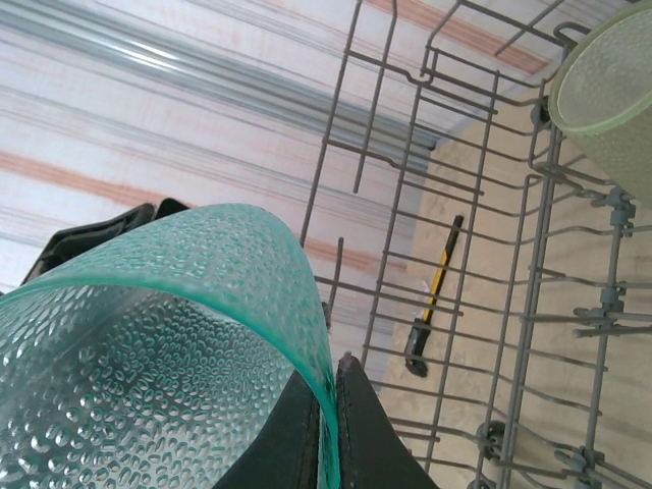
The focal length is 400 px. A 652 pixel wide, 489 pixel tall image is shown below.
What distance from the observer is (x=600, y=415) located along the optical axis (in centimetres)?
26.8

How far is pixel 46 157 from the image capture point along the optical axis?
0.666 m

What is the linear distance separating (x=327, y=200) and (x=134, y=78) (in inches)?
15.91

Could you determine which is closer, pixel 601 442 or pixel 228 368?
pixel 228 368

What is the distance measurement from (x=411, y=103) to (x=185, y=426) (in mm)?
661

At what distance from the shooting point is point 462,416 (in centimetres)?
44.6

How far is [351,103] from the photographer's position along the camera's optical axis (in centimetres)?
73.3

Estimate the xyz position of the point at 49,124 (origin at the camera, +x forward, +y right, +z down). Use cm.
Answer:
(67.1, -46.3, -19.8)

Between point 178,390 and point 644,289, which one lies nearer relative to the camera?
point 178,390

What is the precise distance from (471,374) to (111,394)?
421 mm

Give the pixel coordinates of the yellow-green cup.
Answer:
(611, 87)

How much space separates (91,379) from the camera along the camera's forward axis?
0.386 feet

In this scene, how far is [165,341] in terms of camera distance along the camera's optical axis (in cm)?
13.4

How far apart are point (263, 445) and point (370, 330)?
314 millimetres

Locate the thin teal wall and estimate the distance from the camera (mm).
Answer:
[194,336], 137 mm

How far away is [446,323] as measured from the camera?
1.760ft

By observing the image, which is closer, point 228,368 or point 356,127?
point 228,368

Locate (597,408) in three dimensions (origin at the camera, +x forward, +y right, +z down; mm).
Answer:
(265, 182, 111)

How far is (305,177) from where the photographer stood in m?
0.755
